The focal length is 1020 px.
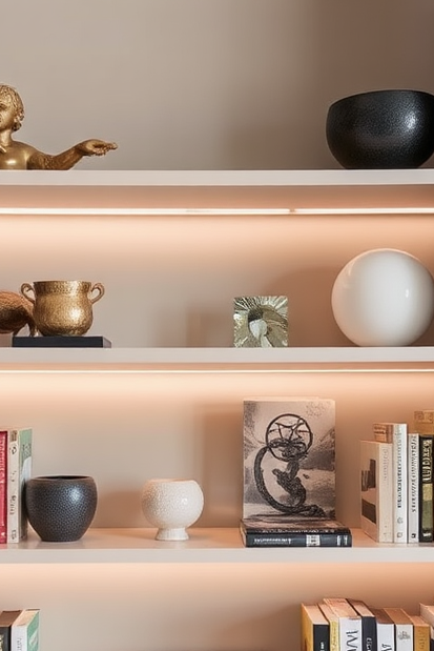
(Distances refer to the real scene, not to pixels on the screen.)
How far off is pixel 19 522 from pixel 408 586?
32.9 inches

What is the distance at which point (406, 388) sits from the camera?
7.12 ft

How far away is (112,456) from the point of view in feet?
7.01

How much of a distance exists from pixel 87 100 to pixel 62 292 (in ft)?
1.59

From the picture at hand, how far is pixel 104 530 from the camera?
2090 millimetres

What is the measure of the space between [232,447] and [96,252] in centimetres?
50

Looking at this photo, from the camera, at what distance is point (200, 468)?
7.03 ft

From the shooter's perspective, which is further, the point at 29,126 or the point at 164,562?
the point at 29,126

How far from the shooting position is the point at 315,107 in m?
2.21

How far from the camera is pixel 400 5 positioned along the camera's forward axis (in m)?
2.23

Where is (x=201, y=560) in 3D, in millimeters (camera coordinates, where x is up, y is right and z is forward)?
(-429, -29, 1826)

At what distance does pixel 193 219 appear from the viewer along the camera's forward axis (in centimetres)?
218

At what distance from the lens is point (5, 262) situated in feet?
7.10

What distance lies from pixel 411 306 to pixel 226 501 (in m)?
0.57

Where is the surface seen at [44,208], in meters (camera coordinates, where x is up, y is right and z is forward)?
(0.23, -0.35, 2.07)

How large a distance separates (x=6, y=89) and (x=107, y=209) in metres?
0.30

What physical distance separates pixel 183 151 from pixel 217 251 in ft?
0.73

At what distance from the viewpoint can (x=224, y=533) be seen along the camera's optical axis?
81.4 inches

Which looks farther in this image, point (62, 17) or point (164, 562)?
point (62, 17)

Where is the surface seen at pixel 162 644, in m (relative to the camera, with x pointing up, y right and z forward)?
(-0.68, -0.12, 2.12)

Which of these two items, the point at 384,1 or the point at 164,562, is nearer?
the point at 164,562
